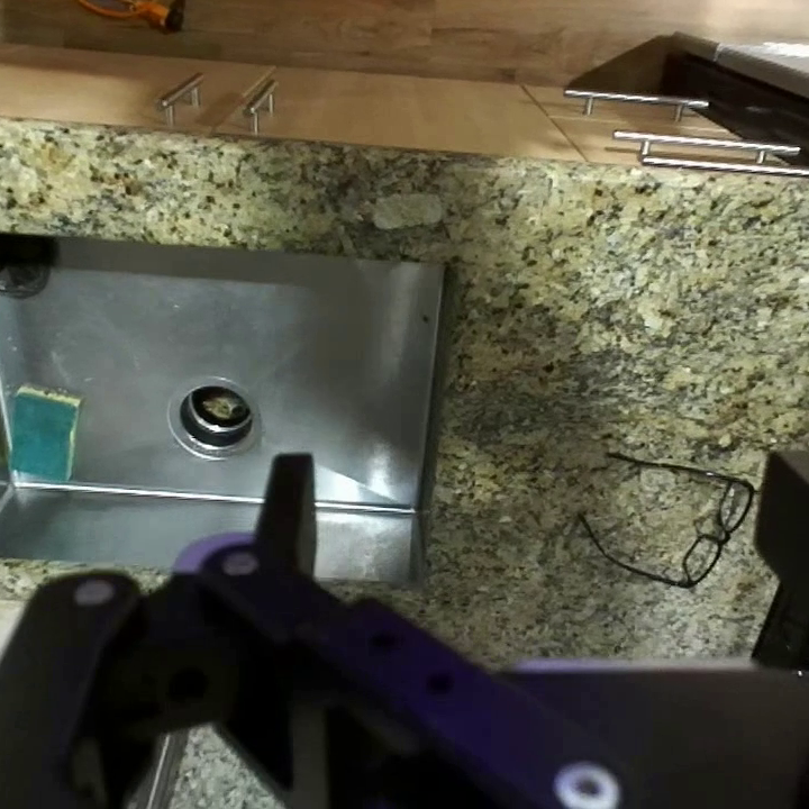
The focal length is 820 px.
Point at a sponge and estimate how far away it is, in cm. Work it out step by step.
Pixel: (43, 435)
Edges: (10, 433), (76, 435)
Apparent size = sqrt((76 - 10)^2 + (435 - 433)^2) = 66 px
Physical size: about 8.0 cm
Distance from the camera = focal length * physical size / apparent size = 820 * 8.0 / 66 = 99.4 cm
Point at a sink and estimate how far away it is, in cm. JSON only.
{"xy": [137, 326], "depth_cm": 94.5}
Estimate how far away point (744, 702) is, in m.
0.092
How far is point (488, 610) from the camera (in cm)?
93.3
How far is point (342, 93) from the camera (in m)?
1.055
